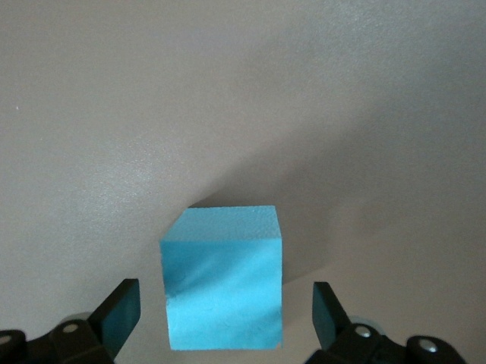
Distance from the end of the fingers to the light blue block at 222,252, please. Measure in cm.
Roughly 3.9cm.
